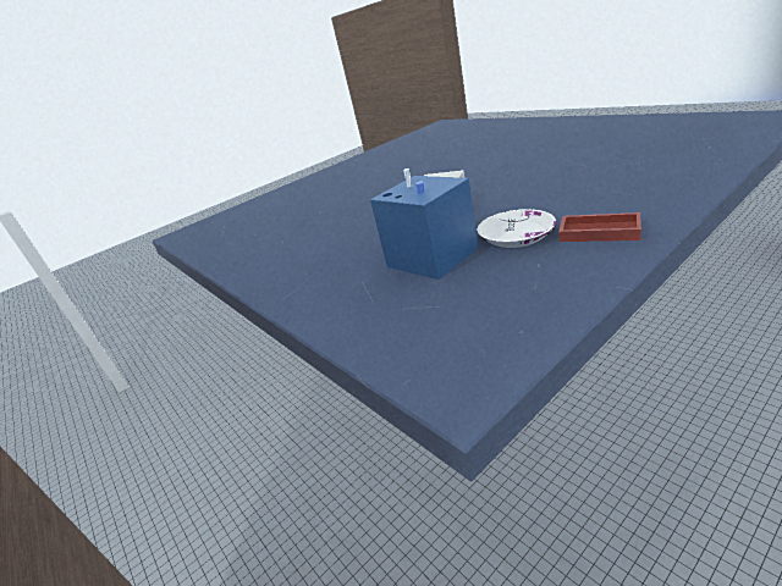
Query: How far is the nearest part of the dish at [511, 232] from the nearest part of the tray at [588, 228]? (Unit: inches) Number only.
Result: 0.2
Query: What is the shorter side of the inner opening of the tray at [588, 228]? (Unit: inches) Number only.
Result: 1.2
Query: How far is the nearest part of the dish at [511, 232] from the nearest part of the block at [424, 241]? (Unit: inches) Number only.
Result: 0.2
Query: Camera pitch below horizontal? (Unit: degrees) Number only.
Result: 29
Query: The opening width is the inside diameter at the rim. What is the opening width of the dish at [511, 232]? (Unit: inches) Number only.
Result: 3.0
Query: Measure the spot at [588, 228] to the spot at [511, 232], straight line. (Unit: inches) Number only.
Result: 3.0
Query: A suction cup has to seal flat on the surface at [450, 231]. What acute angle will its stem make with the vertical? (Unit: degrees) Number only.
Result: 90
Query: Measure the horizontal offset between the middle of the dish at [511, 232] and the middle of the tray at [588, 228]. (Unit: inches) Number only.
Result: 3.2
